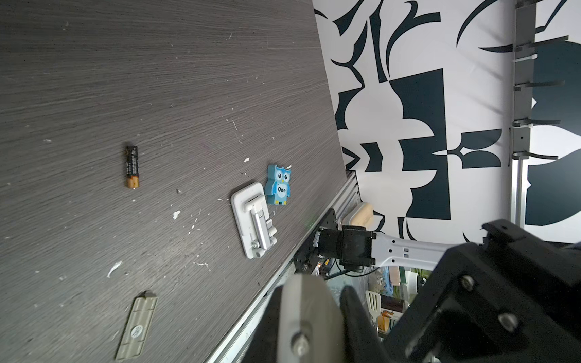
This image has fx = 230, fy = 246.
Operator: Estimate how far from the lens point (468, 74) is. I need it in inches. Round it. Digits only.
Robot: 20
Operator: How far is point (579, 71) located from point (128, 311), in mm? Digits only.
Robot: 852
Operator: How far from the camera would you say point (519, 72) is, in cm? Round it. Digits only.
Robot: 44
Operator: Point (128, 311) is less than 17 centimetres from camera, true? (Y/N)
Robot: N
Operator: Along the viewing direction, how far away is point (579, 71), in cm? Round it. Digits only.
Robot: 40
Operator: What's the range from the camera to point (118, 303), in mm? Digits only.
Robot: 263
